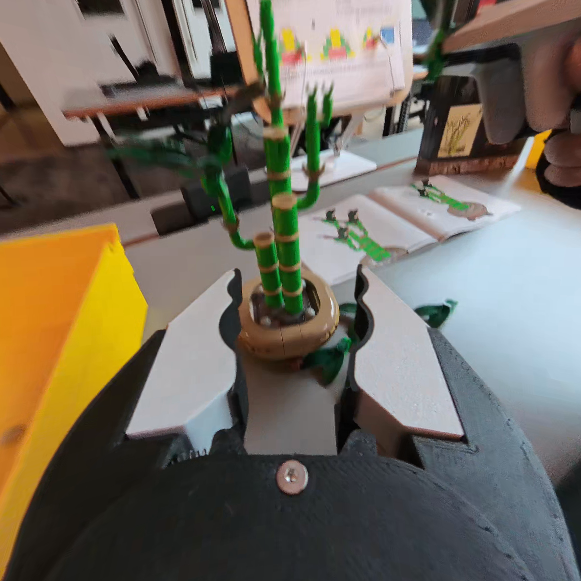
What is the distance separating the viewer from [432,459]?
0.055 meters

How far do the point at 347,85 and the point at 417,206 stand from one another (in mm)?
245

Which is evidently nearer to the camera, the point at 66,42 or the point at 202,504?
the point at 202,504

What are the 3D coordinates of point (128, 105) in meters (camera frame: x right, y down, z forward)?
(-0.733, -0.845, 1.241)

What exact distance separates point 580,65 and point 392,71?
1.536 feet

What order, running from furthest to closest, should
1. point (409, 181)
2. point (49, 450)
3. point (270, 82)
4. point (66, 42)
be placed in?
point (66, 42)
point (409, 181)
point (270, 82)
point (49, 450)

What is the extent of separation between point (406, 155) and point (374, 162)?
0.097 meters

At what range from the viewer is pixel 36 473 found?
129 millimetres

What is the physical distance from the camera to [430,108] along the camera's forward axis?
512 mm

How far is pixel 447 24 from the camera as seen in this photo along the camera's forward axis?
0.133 metres

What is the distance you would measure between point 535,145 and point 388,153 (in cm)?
29.2

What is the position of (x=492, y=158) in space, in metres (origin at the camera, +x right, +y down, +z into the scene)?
(0.417, -0.272, 0.531)

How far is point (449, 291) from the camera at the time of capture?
310 millimetres

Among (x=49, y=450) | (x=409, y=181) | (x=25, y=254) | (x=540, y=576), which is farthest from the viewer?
(x=409, y=181)

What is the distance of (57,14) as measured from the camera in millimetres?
2898

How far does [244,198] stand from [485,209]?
0.433 meters

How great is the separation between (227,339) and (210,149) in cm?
11.0

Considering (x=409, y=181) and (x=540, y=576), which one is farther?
(x=409, y=181)

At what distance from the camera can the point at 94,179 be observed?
2.757m

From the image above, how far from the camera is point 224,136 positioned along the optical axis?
14.4 centimetres

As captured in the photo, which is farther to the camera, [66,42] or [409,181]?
[66,42]

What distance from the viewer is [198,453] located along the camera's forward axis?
0.222ft

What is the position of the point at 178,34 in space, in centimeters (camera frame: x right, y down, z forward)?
(-138.1, -317.3, 335.8)
